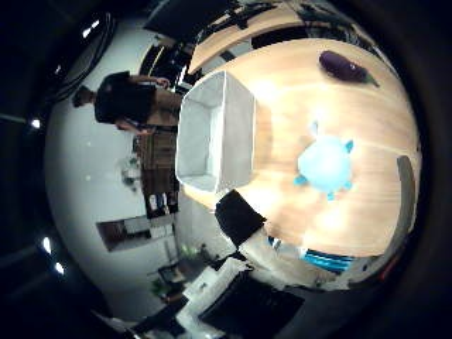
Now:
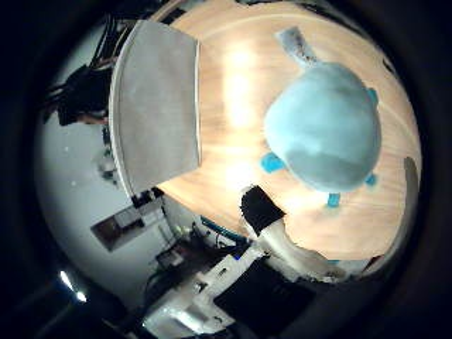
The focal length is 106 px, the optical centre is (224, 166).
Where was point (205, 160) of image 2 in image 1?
[254, 179]
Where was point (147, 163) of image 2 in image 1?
[231, 174]
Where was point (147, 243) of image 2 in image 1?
[150, 254]
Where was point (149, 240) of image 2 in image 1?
[152, 252]
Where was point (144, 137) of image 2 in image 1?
[233, 159]
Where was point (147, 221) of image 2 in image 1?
[155, 233]
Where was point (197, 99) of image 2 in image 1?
[254, 140]
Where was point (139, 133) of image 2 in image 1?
[231, 156]
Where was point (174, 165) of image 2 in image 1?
[240, 179]
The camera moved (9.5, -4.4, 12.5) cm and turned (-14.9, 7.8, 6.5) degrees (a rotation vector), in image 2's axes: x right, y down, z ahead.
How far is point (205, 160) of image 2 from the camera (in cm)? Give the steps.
Same point in image 1: (254, 179)
Lens distortion: small
Without the rotation = (254, 179) rotated by (14.9, -7.8, -6.5) degrees = (239, 149)
Parallax in x = 239 - 205 = 34 px
Pixels from centre = 239 - 224 = 15 px
Depth = (focal length · move right - pixels from centre · move ahead) / parallax = (106 · 9.5 - 15 · 12.5) / 34 = (1007 - 187.5) / 34 = 819.5 / 34 = 24.1 cm
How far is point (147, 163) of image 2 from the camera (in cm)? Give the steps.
Same point in image 1: (231, 174)
Lens distortion: too large to triangulate
Depth ≈ 14.0 cm
